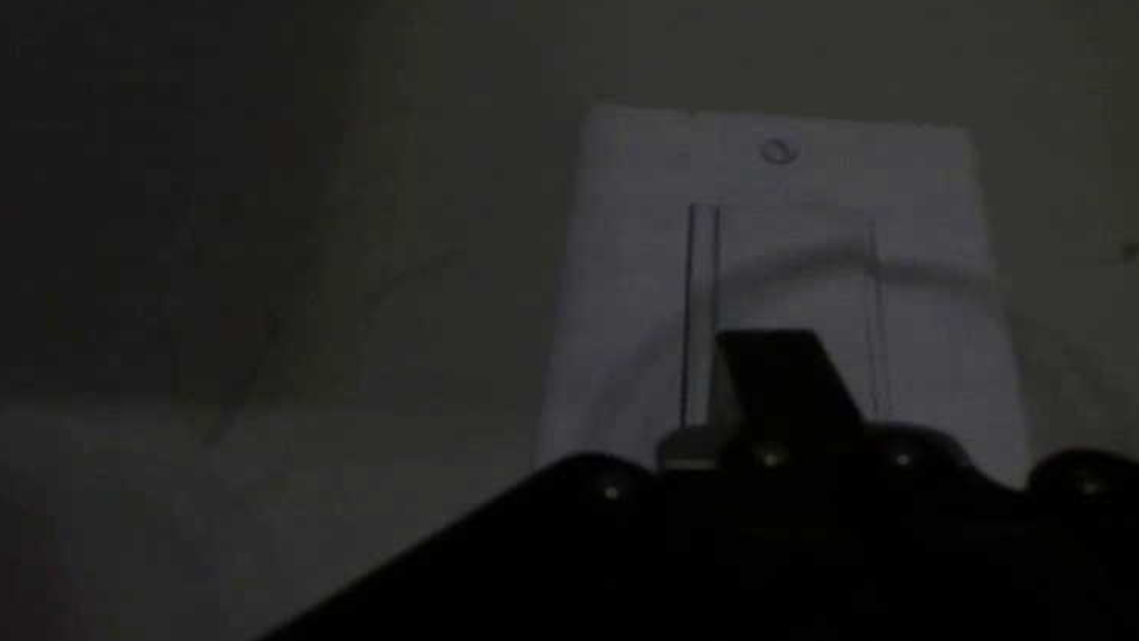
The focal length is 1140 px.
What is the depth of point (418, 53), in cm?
25.1
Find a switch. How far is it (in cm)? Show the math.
Position in the image: (644, 226)
Edge pixels: (562, 283), (1004, 301)
Size in pixels = √((1004 - 562)² + (301 - 283)²) = 442 px
True size ≈ 8.2 cm
Depth = focal length · true size / size in pixels = 1140 · 8.2 / 442 = 21.1 cm
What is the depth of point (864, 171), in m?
0.229
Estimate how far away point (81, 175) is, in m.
0.224
